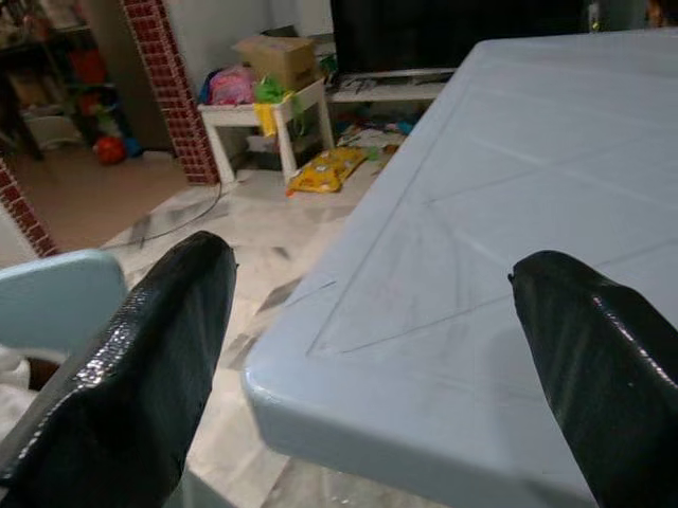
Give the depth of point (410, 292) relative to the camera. Roughly 21.5 centimetres from the viewpoint.
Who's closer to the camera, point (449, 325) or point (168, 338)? Point (168, 338), I think.
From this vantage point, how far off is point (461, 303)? Depth: 20.6 centimetres.
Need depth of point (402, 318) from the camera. Its depth is about 20.2 centimetres.
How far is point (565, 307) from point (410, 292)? Approximately 13.5 centimetres.
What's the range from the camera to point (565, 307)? Depth: 8.0 centimetres.
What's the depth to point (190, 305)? It's roughly 7.3 centimetres from the lens.
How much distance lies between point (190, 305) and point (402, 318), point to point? Just about 14.1 centimetres.
